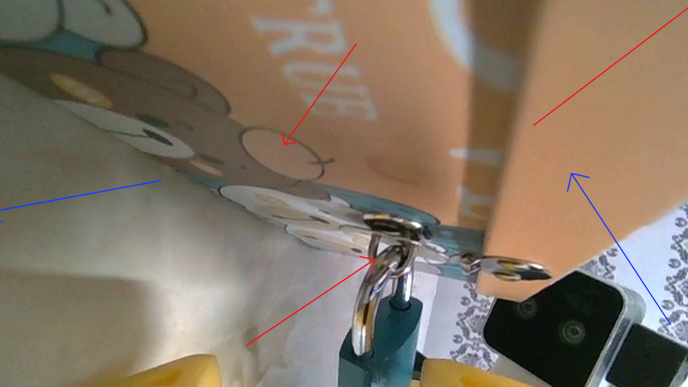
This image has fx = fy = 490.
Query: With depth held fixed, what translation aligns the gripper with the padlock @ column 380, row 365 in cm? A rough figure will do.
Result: It needs 1 centimeter right and 0 centimeters up.
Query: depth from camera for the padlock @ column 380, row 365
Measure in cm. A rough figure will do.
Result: Maybe 9 centimeters.
